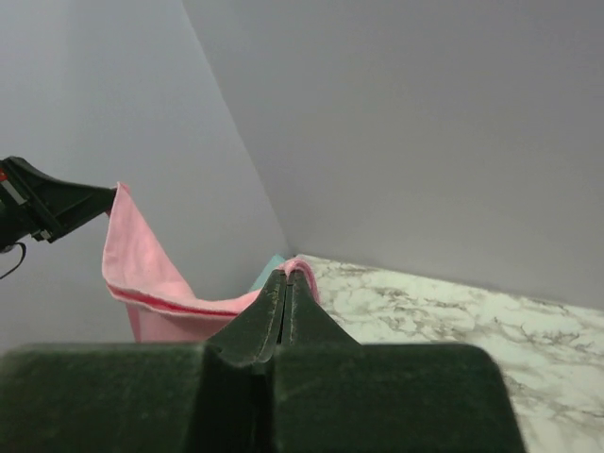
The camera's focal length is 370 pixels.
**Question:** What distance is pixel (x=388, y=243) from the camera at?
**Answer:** About 38.8 inches.

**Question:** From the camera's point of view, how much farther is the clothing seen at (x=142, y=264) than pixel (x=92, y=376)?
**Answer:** About 13.5 inches.

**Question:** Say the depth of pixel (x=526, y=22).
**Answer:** About 21.4 inches.

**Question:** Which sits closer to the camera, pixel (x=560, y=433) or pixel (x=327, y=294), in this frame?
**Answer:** Pixel (x=560, y=433).

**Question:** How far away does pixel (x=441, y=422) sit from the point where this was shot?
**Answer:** About 1.2 inches.

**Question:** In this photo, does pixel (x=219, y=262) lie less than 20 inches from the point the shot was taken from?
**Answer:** No.

